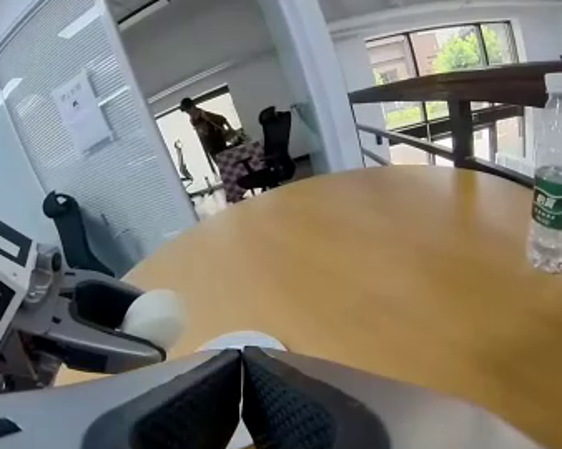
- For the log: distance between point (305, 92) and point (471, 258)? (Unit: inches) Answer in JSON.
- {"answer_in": 52.2}
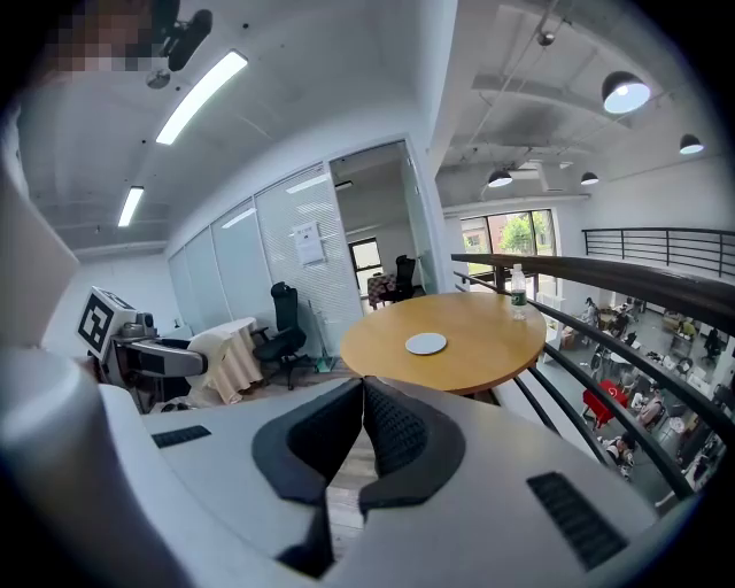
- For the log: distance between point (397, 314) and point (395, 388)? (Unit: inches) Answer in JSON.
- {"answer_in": 39.1}
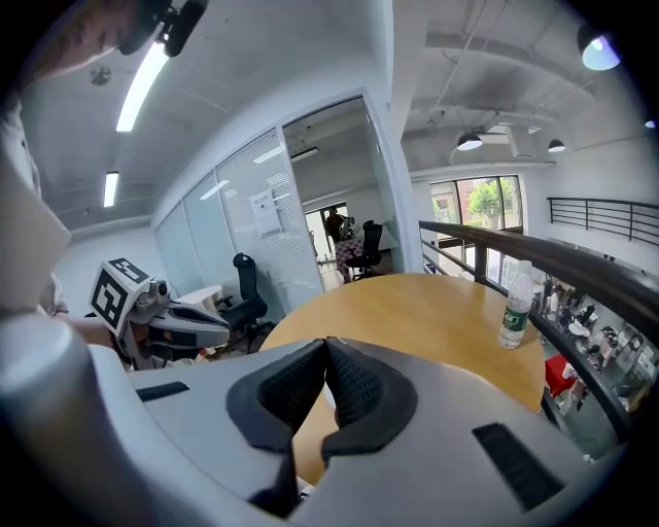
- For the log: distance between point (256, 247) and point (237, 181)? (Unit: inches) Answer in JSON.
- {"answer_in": 34.2}
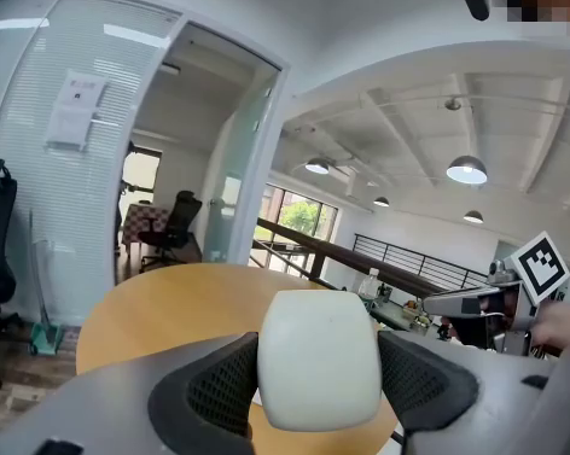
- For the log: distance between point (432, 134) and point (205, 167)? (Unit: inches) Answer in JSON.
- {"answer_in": 195.2}
